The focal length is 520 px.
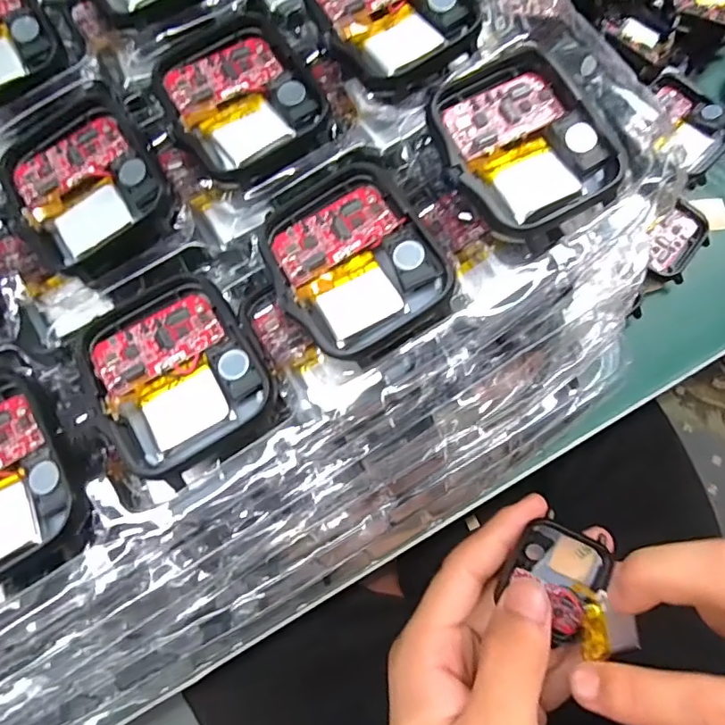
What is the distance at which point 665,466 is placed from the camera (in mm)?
507

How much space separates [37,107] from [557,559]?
238 millimetres

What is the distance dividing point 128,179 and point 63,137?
26 mm

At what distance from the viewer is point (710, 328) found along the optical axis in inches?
8.80

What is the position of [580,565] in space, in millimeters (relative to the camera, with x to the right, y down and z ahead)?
(89, 83, 211)

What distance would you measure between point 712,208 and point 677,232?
0.097 ft

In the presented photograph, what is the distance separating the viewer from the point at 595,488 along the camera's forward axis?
0.495 metres

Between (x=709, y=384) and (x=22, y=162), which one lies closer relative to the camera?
(x=22, y=162)

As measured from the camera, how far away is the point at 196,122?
135 millimetres

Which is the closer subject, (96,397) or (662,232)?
(96,397)

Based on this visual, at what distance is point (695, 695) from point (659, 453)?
0.398m

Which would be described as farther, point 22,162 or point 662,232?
point 662,232

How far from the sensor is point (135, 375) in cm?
12.1

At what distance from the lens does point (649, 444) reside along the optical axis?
520 mm

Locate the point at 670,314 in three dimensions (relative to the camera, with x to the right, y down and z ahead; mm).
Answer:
(135, -21, 226)

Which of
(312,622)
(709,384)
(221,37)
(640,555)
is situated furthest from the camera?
(709,384)

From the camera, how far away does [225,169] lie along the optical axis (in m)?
0.132

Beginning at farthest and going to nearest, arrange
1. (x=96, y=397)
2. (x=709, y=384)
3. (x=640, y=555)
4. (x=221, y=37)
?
(x=709, y=384)
(x=640, y=555)
(x=221, y=37)
(x=96, y=397)

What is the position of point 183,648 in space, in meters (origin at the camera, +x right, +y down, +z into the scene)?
(-0.059, 0.094, 0.169)

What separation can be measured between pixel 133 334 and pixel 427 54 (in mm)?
106

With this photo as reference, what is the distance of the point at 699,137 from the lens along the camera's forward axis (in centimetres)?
22.3

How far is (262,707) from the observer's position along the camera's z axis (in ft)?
1.300

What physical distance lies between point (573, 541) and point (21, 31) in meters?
0.253
